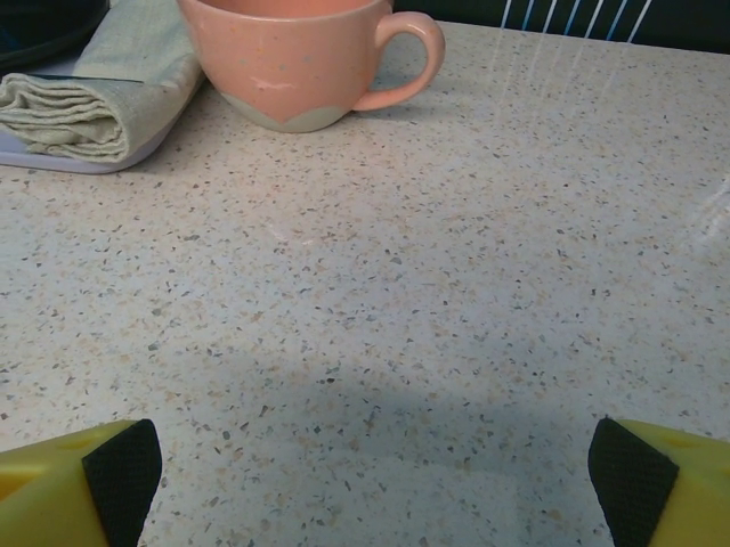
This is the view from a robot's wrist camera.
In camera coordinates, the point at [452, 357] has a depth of 18.5 centimetres.
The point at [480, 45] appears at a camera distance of 36.0 centimetres.
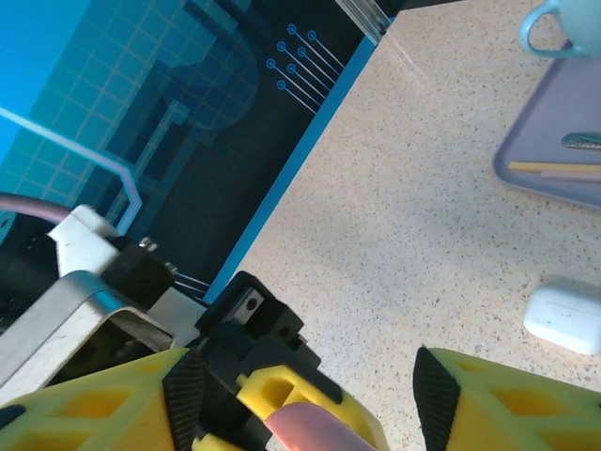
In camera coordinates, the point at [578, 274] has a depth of 30.8 centimetres.
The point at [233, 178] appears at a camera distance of 73.4 centimetres.
